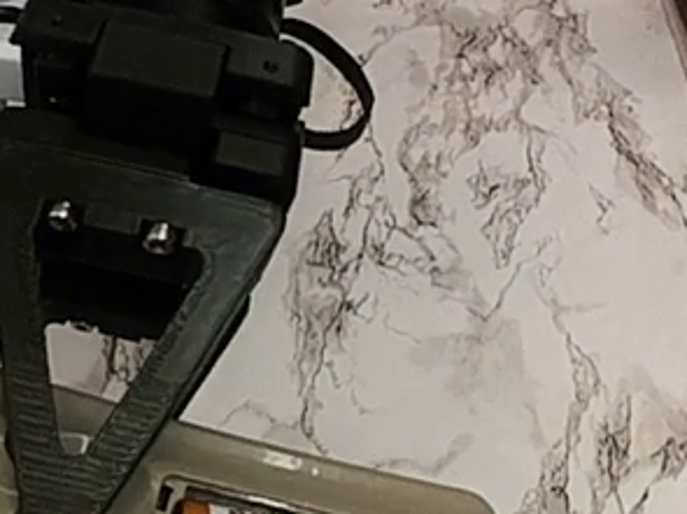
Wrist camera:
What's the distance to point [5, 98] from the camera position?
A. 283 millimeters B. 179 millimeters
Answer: B. 179 millimeters
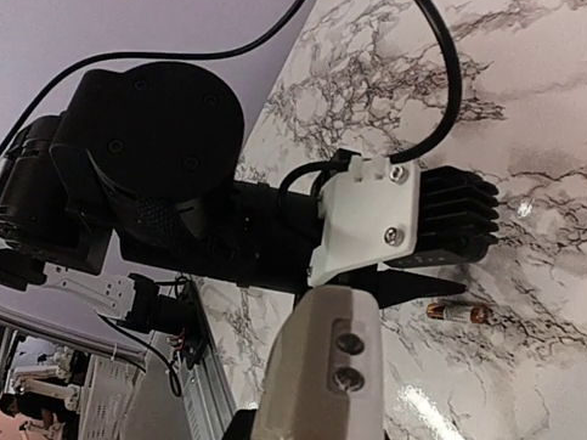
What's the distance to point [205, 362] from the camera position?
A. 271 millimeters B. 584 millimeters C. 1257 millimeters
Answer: B. 584 millimeters
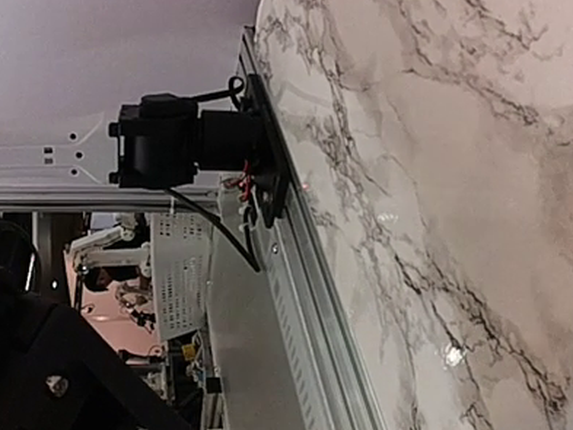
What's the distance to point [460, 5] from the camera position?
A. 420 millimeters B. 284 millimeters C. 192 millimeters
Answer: C. 192 millimeters
